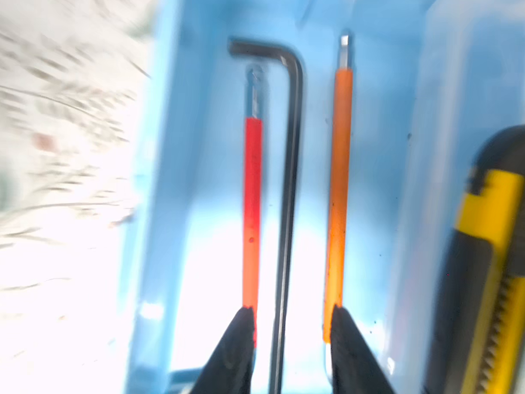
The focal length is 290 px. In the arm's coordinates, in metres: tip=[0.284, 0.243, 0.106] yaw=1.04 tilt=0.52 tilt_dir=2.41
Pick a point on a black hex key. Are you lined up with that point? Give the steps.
Black hex key: at (288, 175)
Where the gripper would land: (275, 252)
Gap right in the image ≈ 0.009 m
Gap up in the image ≈ 0.045 m
Image right, in the arm's axes = (cos(yaw), sin(yaw)) = (cos(1.04), sin(1.04)) = (0.506, 0.862)
Image up, in the arm's axes = (-sin(yaw), cos(yaw)) = (-0.862, 0.506)
Move = gap right · image right + gap up · image up = 0.009 · (0.506, 0.862) + 0.045 · (-0.862, 0.506) = (-0.034, 0.031) m
Goal = tip + move = (0.284, 0.243) + (-0.034, 0.031) = (0.250, 0.274) m
Distance to move = √((-0.034)² + 0.031²) = 0.046 m
Lined up (within 0.02 m)? 0.046 ≥ 0.02, so no
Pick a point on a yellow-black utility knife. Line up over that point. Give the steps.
Yellow-black utility knife: at (507, 264)
Where the gripper would land: (275, 252)
Gap right in the image ≈ 0.079 m
Gap up in the image ≈ 0.015 m (measured parallel to the ground, though from here the point appears below the landing spot)
Image right, in the arm's axes = (cos(yaw), sin(yaw)) = (cos(1.04), sin(1.04)) = (0.506, 0.862)
Image up, in the arm's axes = (-sin(yaw), cos(yaw)) = (-0.862, 0.506)
Move = gap right · image right + gap up · image up = 0.079 · (0.506, 0.862) + 0.015 · (-0.862, 0.506) = (0.027, 0.076) m
Goal = tip + move = (0.284, 0.243) + (0.027, 0.076) = (0.311, 0.319) m
Distance to move = √(0.027² + 0.076²) = 0.081 m
Lined up to begin with (within 0.02 m)? 0.081 ≥ 0.02, so no
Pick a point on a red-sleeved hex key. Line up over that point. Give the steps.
Red-sleeved hex key: at (252, 198)
Where the gripper would land: (275, 252)
Gap right in the image ≈ -0.013 m
Gap up in the image ≈ 0.033 m
Image right, in the arm's axes = (cos(yaw), sin(yaw)) = (cos(1.04), sin(1.04)) = (0.506, 0.862)
Image up, in the arm's axes = (-sin(yaw), cos(yaw)) = (-0.862, 0.506)
Move = gap right · image right + gap up · image up = -0.013 · (0.506, 0.862) + 0.033 · (-0.862, 0.506) = (-0.035, 0.005) m
Goal = tip + move = (0.284, 0.243) + (-0.035, 0.005) = (0.249, 0.248) m
Distance to move = √((-0.035)² + 0.005²) = 0.035 m
Lined up to begin with (within 0.02 m)? 0.035 ≥ 0.02, so no
